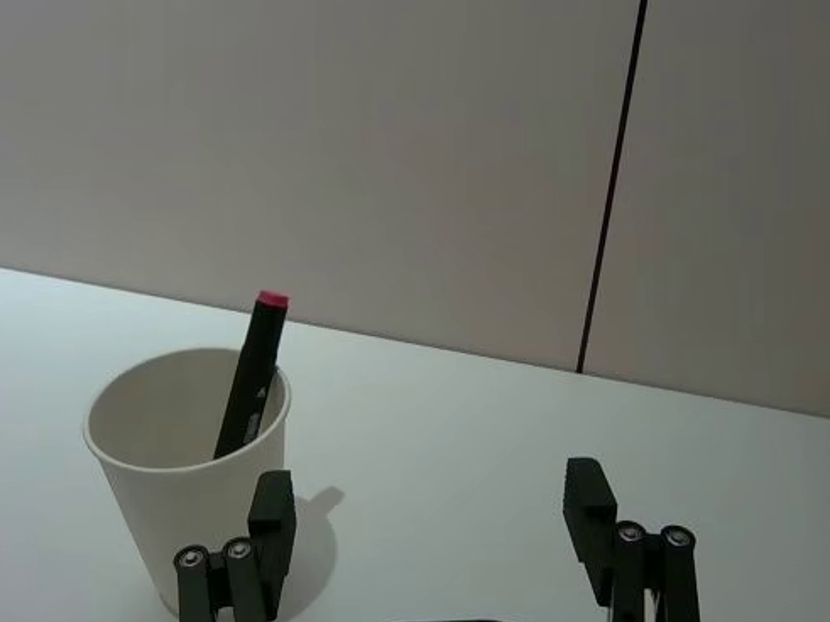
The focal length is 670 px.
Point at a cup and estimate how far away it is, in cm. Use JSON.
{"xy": [151, 428], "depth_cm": 32.7}
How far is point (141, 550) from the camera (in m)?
0.304
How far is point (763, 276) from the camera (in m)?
0.439
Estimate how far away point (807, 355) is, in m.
0.456
